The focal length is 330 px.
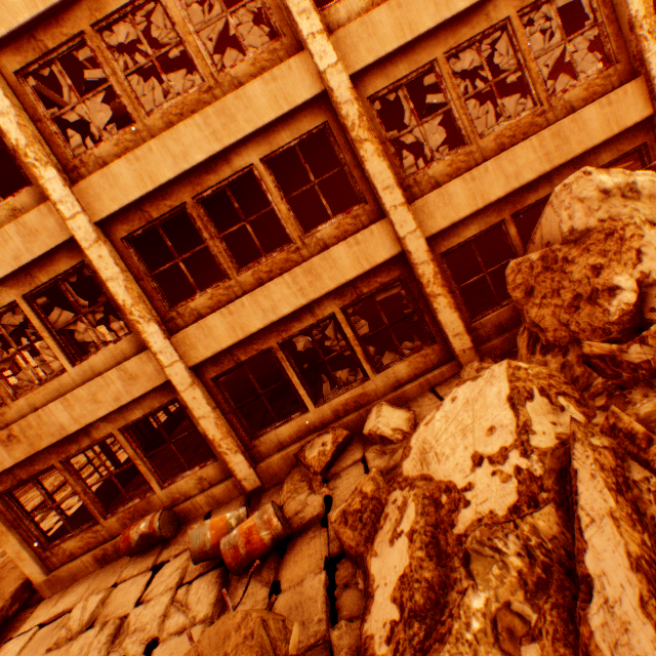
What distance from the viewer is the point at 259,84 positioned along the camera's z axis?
546 centimetres

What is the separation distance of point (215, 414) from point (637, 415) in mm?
6043

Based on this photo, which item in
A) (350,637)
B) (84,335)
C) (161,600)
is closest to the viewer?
(350,637)

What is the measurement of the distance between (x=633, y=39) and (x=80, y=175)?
976 cm

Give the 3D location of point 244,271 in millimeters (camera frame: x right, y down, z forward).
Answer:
(-1568, -1068, 6156)

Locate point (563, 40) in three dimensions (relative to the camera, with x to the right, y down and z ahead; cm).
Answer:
(412, -503, 574)

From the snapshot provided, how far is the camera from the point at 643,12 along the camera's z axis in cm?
546

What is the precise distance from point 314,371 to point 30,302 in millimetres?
7156

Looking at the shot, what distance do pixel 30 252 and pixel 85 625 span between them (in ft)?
20.7

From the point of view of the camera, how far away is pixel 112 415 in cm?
647

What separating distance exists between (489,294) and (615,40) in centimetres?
528

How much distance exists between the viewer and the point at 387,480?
484 centimetres

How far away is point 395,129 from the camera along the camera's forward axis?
1107cm

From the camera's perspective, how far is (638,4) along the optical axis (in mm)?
5441

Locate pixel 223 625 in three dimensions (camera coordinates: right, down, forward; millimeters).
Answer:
(-821, 2349, 2588)

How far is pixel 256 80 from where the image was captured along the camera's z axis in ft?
17.9

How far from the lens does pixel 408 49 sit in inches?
220

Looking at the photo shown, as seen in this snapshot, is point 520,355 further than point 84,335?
No

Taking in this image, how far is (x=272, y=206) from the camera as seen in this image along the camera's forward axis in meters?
6.00

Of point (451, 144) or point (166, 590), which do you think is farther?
point (451, 144)

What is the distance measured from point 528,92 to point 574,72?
88 centimetres

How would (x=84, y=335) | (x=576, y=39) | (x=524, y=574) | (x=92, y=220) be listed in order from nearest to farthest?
(x=524, y=574)
(x=92, y=220)
(x=84, y=335)
(x=576, y=39)

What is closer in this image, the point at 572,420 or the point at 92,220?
the point at 572,420
